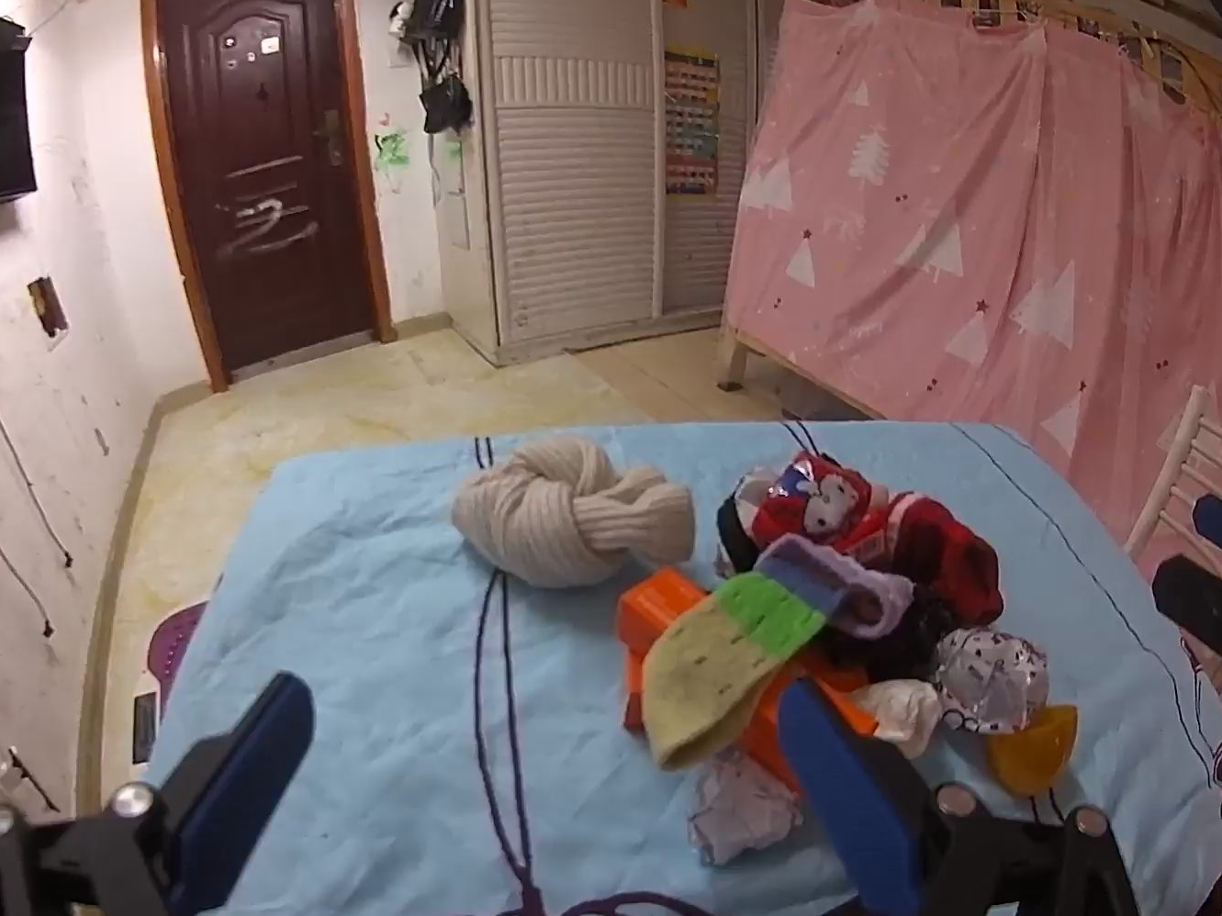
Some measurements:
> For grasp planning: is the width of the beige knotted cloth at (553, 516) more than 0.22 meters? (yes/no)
no
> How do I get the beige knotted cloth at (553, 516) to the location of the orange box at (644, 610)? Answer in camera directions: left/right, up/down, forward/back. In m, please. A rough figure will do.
0.03 meters right, 0.03 meters down, 0.05 meters back
